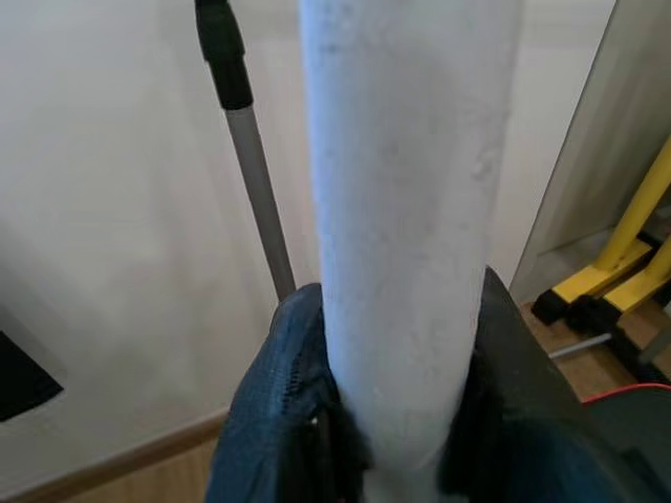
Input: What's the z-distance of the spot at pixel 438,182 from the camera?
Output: Roughly 2.1in from the viewpoint.
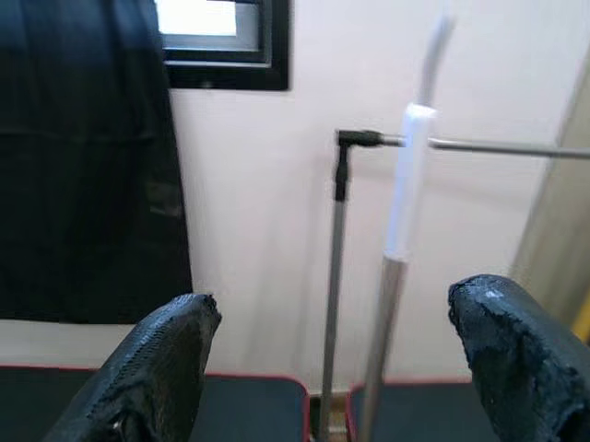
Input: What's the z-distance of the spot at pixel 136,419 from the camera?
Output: Roughly 2.5in from the viewpoint.
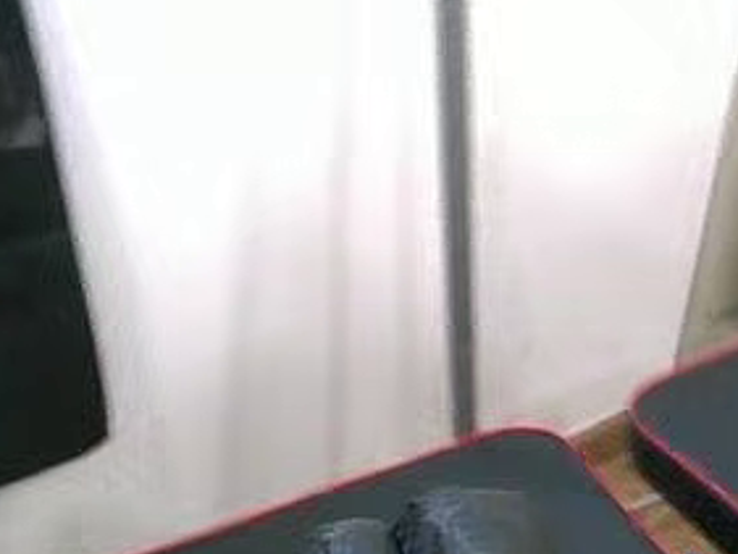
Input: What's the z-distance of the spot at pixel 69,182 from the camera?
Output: Roughly 27.7in from the viewpoint.
